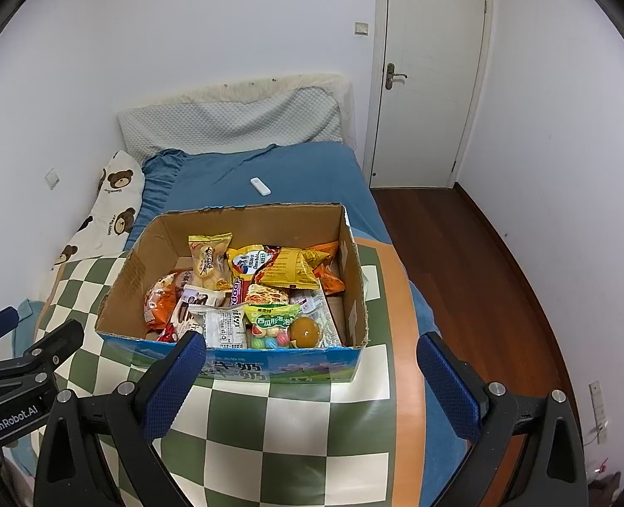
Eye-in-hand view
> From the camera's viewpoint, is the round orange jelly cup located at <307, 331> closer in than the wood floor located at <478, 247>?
yes
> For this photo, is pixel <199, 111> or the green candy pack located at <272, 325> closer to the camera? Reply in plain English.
Closer: the green candy pack located at <272, 325>
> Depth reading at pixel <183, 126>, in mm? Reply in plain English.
It's 1284 mm away.
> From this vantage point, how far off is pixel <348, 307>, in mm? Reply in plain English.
I'd estimate 330 mm.
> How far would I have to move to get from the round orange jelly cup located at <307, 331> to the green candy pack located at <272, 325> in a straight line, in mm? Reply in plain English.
It's about 42 mm.
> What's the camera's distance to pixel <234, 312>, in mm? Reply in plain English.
Somewhere near 309 mm.
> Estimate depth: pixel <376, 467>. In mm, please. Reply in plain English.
Estimated at 216 mm.
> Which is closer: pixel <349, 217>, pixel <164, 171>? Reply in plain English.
pixel <349, 217>
